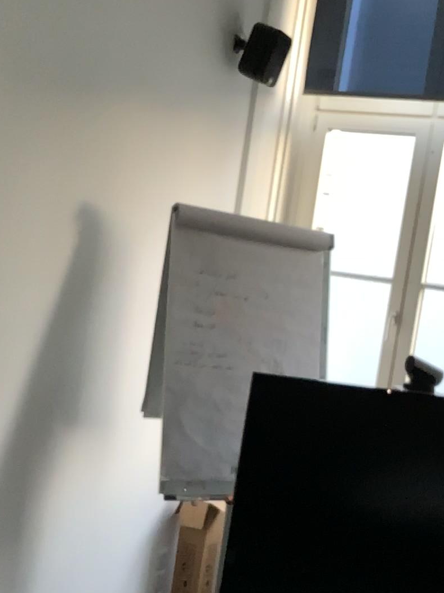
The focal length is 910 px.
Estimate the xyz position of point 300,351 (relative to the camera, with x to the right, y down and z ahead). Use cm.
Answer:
(31, 22, 360)

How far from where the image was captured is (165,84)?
3.62 meters

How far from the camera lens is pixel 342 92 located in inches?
179

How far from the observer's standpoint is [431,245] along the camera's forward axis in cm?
441

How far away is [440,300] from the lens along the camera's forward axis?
4399 mm

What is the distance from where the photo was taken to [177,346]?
3.33 meters

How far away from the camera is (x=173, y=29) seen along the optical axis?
11.9ft

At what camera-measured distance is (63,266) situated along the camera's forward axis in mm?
3229

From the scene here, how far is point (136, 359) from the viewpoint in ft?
12.0

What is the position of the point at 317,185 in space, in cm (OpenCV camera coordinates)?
(51, -59, 482)

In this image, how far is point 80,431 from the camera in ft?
11.4

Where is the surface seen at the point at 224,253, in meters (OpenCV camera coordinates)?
(0.01, -0.16, 3.48)
